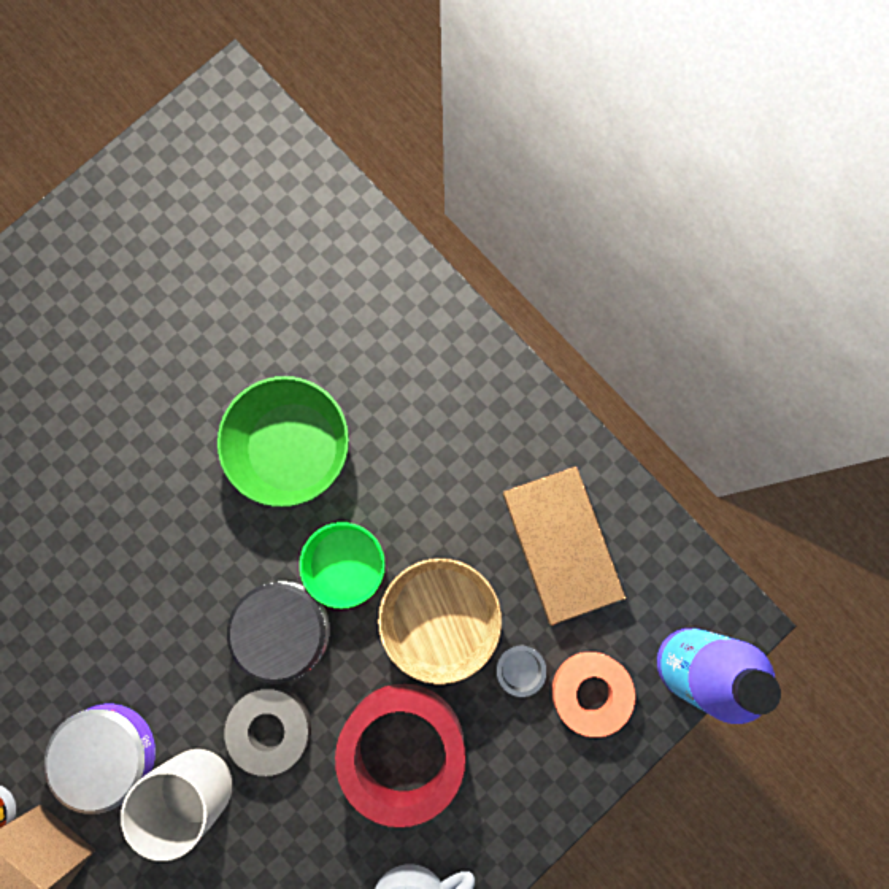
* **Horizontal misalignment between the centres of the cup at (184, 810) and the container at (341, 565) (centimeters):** 23.1
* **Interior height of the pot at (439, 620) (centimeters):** 4.3
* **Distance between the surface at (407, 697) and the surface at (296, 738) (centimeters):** 10.8
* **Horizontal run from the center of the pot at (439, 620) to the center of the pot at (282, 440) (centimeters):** 20.5
